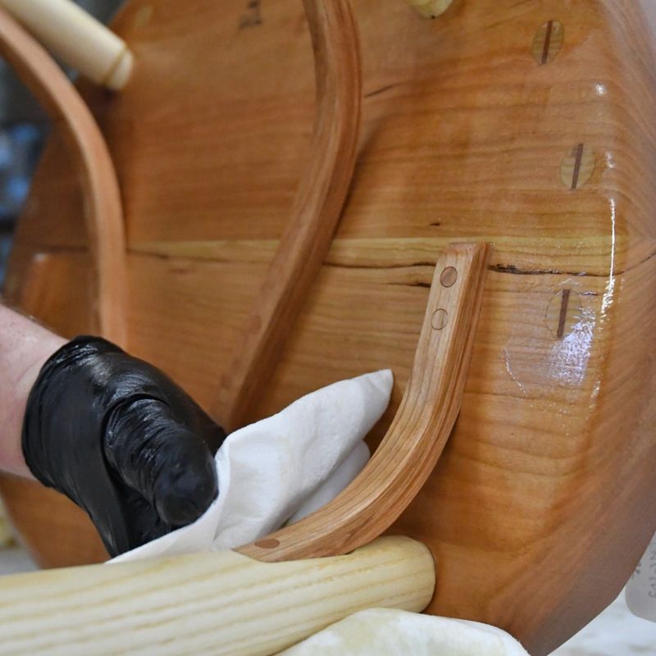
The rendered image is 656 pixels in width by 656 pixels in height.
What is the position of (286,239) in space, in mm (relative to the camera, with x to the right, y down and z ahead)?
(-28, -61, 565)

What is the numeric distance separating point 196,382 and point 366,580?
0.27 metres

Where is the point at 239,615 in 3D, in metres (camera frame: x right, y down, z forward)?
(-0.04, 0.12, 0.35)

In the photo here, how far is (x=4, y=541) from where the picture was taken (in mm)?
849

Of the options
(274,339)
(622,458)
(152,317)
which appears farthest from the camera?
(152,317)

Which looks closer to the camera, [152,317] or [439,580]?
[439,580]

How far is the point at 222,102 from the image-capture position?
2.30 feet

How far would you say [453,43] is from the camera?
53cm

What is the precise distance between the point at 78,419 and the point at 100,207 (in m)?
0.40

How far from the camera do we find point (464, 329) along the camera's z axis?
460 mm

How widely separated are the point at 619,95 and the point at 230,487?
0.29 meters

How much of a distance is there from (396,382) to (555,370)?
11cm

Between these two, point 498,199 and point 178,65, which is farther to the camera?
point 178,65

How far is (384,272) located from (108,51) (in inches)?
17.0

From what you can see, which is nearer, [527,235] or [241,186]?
[527,235]

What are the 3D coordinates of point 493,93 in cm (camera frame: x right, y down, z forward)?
(10, -14, 49)

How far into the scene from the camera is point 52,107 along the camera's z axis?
777 mm

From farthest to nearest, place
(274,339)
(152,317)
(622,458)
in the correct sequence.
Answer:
(152,317), (274,339), (622,458)

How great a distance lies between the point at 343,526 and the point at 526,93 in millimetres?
265

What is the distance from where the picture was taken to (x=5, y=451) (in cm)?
47

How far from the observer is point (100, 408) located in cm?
39

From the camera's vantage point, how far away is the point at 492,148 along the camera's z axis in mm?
487

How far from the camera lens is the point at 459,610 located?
453 mm
